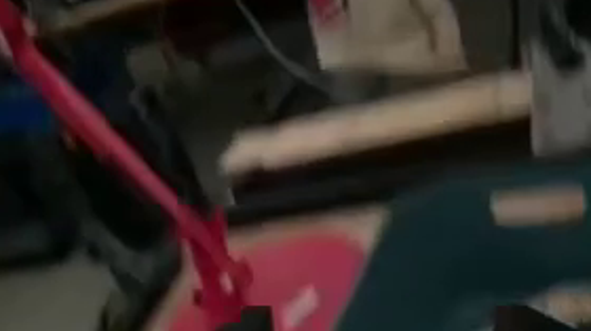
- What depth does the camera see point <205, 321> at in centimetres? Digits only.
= 42.8
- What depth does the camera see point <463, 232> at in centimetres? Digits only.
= 36.2
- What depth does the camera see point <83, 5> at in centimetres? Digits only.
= 287.0
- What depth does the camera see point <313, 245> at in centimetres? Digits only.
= 45.8
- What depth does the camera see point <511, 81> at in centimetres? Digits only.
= 60.4
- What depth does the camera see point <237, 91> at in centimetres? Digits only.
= 357.9
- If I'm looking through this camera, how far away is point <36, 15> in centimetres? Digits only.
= 302.7
